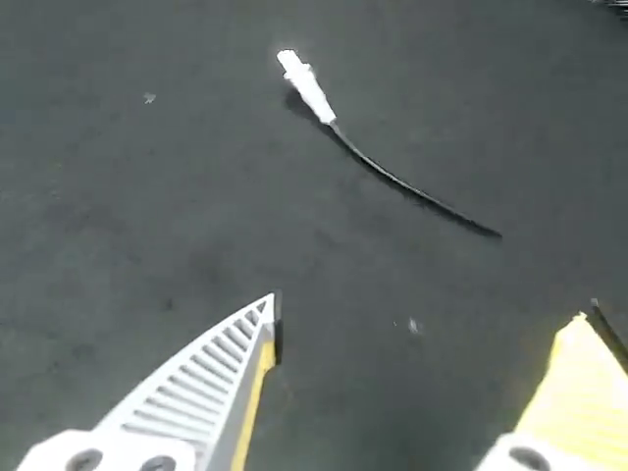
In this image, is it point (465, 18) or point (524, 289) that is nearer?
point (524, 289)

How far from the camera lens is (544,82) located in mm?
314

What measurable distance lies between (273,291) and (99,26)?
0.21m

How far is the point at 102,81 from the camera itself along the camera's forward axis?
0.925 ft

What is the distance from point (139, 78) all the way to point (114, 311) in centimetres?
14.8

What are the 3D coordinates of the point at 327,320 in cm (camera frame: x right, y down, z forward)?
(1.3, 5.0, 24.5)

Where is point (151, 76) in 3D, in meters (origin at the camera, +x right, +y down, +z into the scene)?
(-0.097, -0.098, 0.286)

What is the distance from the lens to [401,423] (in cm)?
23.2

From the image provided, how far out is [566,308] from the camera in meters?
0.26

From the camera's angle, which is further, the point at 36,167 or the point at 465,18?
the point at 465,18

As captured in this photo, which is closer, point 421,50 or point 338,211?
point 338,211

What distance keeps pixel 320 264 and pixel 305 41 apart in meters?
0.16

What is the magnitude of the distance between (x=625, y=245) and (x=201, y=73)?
11.37 inches

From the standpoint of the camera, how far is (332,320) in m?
0.24

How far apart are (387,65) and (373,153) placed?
2.75 inches

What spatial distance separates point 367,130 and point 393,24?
0.300 ft

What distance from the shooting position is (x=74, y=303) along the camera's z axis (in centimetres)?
23.6

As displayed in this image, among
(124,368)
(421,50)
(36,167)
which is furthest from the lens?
(421,50)

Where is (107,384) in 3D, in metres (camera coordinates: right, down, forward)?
(-0.098, 0.077, 0.225)

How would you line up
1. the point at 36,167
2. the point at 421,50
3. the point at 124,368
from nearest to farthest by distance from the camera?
the point at 124,368
the point at 36,167
the point at 421,50

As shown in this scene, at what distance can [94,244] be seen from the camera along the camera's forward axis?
0.25 m

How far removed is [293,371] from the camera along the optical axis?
0.23 m

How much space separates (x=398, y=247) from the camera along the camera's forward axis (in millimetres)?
263
